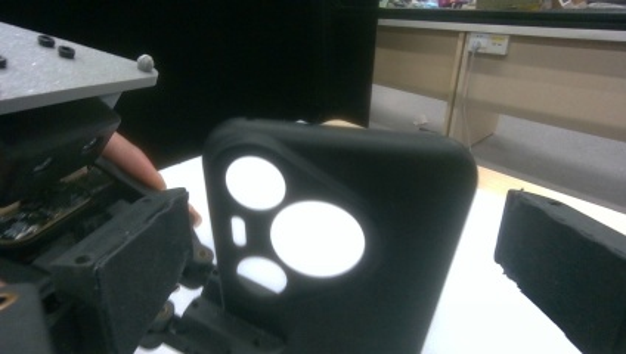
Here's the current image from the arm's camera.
Taking depth into account, pixel (239,219) and pixel (585,162) are 2.229 m apart.
The estimated depth of pixel (16,202) from the camera is 0.092 m.
Out of pixel (239,219) and pixel (585,162), closest to the camera is pixel (239,219).
Pixel (265,213) is at a depth of 0.076 m.
The z-distance from the camera to pixel (37,136) is 0.080 m.
The distance from the camera to pixel (291,288) is 0.087 m.
Judging by eye, pixel (353,276) is 0.082 m from the camera.
